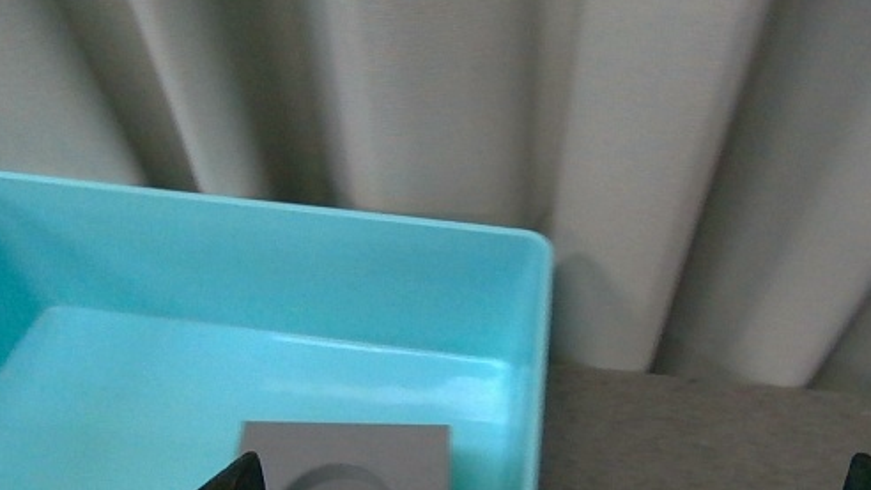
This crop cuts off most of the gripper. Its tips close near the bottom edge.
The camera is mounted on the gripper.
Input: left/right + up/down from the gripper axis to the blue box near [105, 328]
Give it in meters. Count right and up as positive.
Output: (-0.25, -0.16)
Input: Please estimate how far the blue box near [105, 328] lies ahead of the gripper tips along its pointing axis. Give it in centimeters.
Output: 30
